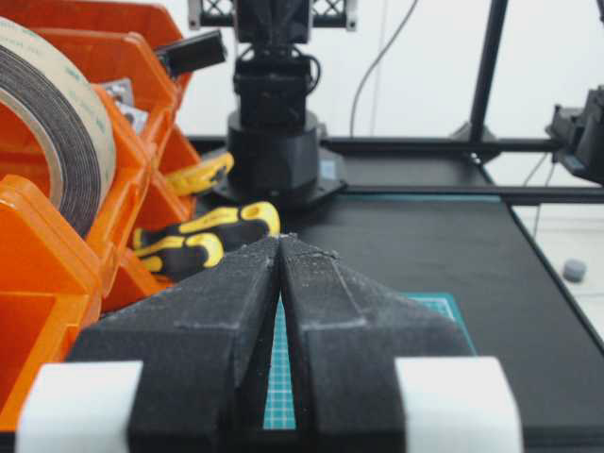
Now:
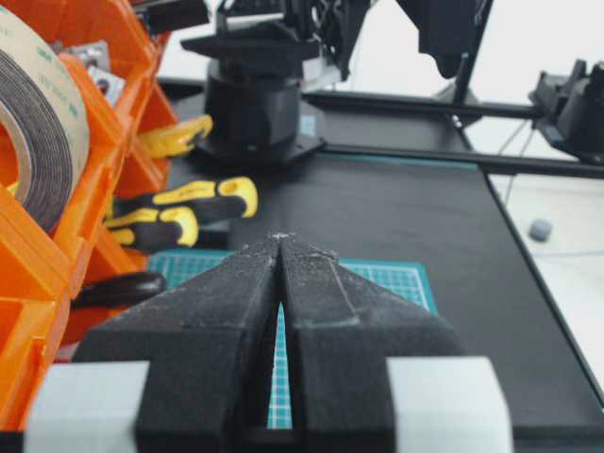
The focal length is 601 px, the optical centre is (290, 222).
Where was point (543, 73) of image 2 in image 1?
[557, 106]
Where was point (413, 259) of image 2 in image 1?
[443, 289]
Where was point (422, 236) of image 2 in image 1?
[449, 267]
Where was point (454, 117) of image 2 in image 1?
[473, 154]
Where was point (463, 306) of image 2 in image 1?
[497, 332]
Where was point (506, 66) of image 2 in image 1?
[522, 110]
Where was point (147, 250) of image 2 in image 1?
[175, 277]
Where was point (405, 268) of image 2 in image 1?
[434, 298]
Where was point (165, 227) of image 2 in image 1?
[191, 252]
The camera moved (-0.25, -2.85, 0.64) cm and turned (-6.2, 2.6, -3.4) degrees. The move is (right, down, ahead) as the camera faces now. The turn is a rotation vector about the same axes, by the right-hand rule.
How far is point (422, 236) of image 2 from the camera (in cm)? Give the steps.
In image 1: (449, 267)
Lens distortion: small
Without the rotation = (449, 267) rotated by (6.2, -2.6, 3.4) degrees = (419, 210)
Parallax in y = 210 - 236 = -26 px
Pixels from centre = 210 - 222 = -12 px
Depth = (focal length * move down - pixels from centre * move ahead) / parallax = (601 * (-2.85) - (-12) * 0.64) / (-26) = (-1712.85 - (-7.68)) / (-26) = -1705.17 / (-26) = 65.6 cm
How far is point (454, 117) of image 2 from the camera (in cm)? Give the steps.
In image 1: (473, 154)
Lens distortion: small
Without the rotation = (473, 154) rotated by (6.2, -2.6, 3.4) degrees = (452, 99)
Parallax in y = 99 - 117 = -18 px
Pixels from centre = 99 - 222 = -123 px
Depth = (focal length * move down - pixels from centre * move ahead) / parallax = (601 * (-2.85) - (-123) * 0.64) / (-18) = (-1712.85 - (-78.72)) / (-18) = -1634.13 / (-18) = 90.8 cm
